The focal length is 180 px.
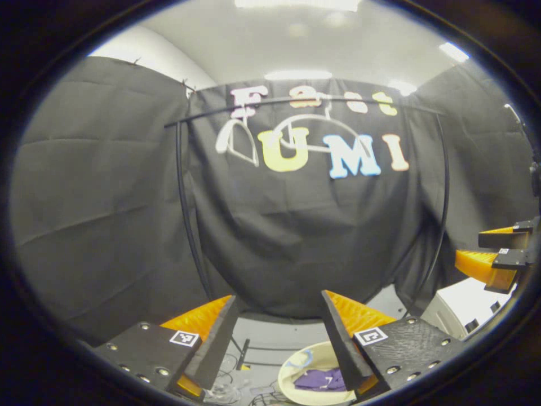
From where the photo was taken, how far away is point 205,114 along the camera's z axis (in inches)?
17.41

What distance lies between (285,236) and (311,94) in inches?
43.75

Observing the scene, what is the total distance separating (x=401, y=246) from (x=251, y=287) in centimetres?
101.9

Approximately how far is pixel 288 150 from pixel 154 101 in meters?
0.987

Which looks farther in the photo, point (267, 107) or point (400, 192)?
point (267, 107)

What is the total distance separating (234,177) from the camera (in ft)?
3.471

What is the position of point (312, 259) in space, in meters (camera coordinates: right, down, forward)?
(0.239, 0.366, 0.962)

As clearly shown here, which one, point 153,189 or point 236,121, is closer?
point 153,189

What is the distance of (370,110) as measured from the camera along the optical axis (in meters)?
0.937

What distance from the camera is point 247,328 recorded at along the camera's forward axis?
2.986ft

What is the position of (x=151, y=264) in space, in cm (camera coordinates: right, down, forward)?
(-64.7, 37.7, 76.9)

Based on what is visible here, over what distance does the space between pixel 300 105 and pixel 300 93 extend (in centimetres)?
14.4

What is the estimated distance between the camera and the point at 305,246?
971 millimetres

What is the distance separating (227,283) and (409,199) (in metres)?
1.366

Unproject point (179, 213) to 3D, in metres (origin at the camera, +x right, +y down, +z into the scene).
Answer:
(-0.584, 0.074, 1.052)

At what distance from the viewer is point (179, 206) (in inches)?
41.71

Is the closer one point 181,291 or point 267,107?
point 181,291

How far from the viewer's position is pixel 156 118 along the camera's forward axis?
0.869m

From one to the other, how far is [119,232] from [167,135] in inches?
29.31

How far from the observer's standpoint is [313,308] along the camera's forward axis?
0.968 metres

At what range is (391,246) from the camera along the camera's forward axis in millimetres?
933
